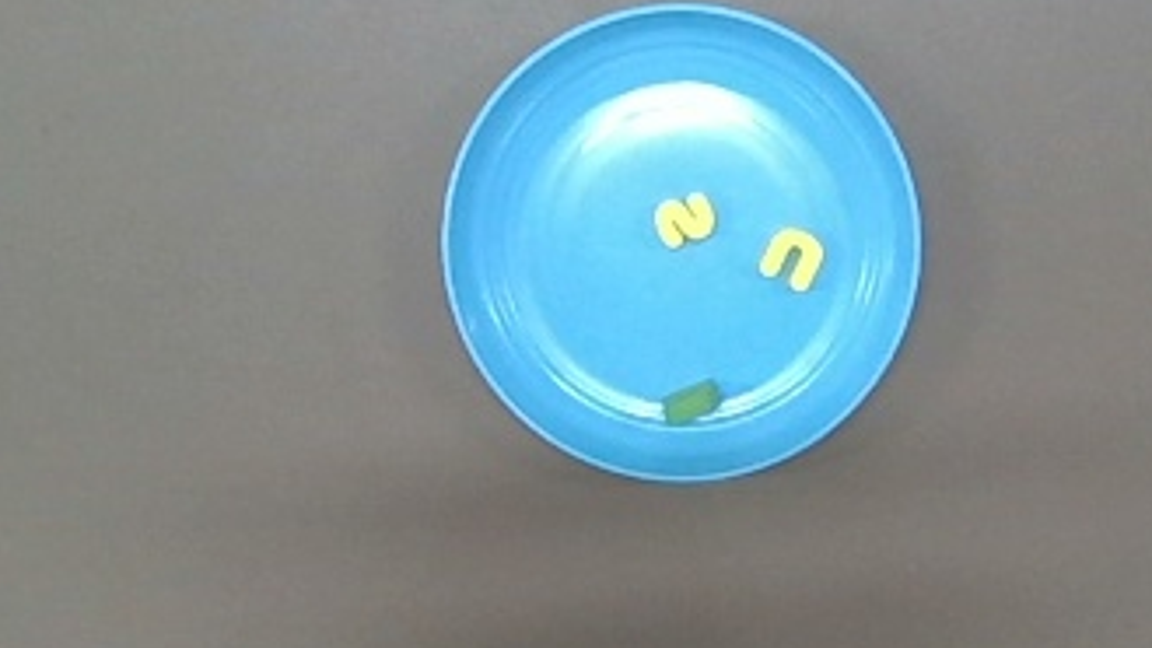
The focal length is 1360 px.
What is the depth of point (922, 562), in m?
0.61
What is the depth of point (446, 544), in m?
0.61
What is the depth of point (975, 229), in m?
0.59
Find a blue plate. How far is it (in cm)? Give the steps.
Position in the image: (540, 348)
Endpoints: (439, 243), (922, 243)
Span in the image = 922 − 439 = 483 px
Actual span ≈ 20.0 cm
Distance = focal length × actual span / span in the image = 1360 × 20.0 / 483 = 56.3 cm
